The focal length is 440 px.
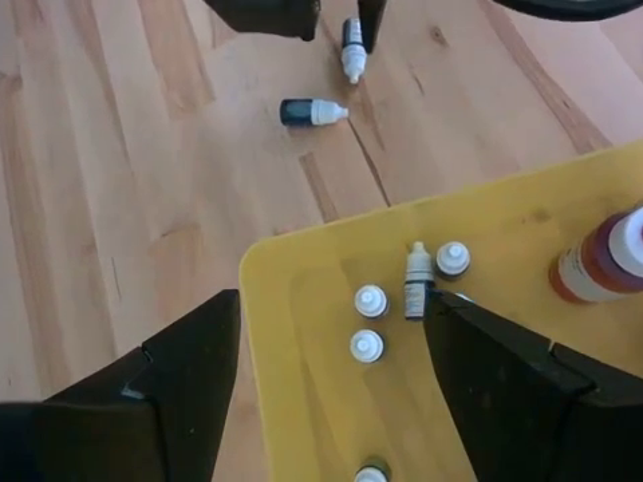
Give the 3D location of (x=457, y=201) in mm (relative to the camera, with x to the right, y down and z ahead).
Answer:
(79, -23, 258)

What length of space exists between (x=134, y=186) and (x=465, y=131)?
25.5cm

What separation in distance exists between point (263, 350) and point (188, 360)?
0.179 metres

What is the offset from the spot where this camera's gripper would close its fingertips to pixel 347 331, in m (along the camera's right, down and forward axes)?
(0.011, 0.040, 0.174)

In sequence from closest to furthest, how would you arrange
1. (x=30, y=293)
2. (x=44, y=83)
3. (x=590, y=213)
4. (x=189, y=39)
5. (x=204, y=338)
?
(x=204, y=338)
(x=590, y=213)
(x=30, y=293)
(x=189, y=39)
(x=44, y=83)

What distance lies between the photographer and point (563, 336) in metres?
0.257

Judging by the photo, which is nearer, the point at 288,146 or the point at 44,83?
the point at 288,146

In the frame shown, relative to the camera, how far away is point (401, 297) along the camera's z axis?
0.923 feet

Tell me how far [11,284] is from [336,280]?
275 millimetres

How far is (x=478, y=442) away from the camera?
8.6cm

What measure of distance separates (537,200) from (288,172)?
0.166m

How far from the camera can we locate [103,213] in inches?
13.65

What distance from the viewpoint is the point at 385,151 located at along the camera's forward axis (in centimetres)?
30.7

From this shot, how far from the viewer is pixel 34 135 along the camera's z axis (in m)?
0.383

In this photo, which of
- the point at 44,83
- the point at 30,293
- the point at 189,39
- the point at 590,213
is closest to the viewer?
the point at 590,213

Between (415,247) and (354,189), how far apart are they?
63mm

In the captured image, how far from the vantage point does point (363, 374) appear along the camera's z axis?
10.82 inches

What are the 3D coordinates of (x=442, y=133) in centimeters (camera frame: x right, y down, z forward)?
(8.3, -7.4, 30.2)

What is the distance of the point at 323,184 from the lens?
31.2 centimetres

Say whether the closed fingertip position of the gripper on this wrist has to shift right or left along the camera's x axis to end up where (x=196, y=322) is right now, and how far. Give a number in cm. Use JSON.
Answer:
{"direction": "left", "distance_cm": 3.0}

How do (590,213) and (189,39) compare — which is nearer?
(590,213)

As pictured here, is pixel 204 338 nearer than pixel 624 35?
Yes

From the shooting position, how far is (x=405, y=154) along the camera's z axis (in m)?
0.304

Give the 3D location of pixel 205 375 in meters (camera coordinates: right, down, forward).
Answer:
(-0.019, 0.022, 0.072)

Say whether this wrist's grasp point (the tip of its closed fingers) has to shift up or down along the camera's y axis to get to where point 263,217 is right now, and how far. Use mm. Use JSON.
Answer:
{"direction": "up", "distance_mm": 35}

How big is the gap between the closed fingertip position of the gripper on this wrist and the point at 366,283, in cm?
18.0
